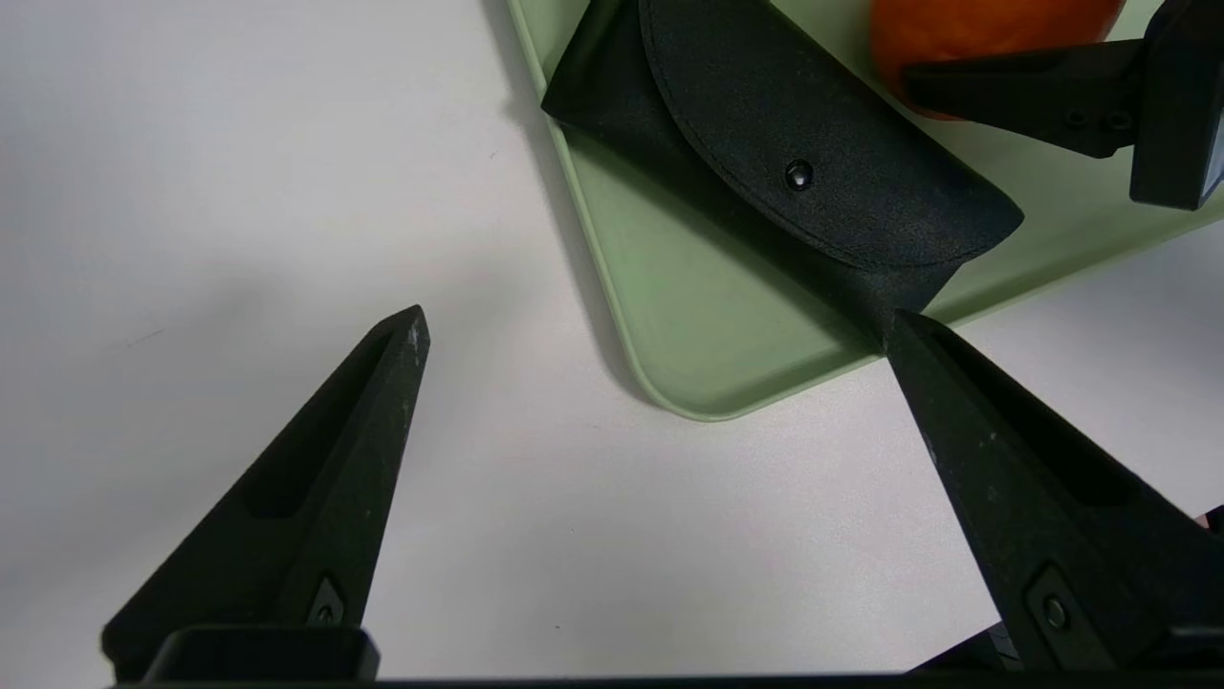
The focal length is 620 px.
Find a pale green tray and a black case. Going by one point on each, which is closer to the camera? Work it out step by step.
Pale green tray: pixel (732, 341), depth ≈ 24.1 cm
Black case: pixel (694, 79), depth ≈ 19.2 cm
Compare the depths: 19.2 < 24.1
Answer: black case
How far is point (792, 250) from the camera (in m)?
0.215
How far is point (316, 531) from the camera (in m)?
0.075
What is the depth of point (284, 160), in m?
0.206
